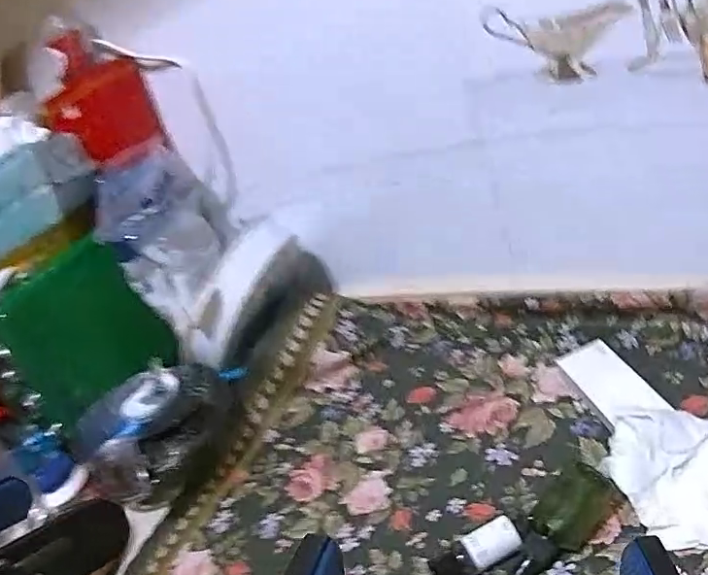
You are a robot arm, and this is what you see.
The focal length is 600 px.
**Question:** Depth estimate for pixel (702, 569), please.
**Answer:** Approximately 11.5 in.

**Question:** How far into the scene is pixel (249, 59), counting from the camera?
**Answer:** Approximately 24.8 in.

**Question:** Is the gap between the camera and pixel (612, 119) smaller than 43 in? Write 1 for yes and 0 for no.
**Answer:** 1

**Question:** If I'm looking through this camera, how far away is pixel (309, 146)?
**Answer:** Approximately 25.8 in.

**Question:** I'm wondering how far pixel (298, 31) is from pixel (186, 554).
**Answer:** Approximately 20.3 in.

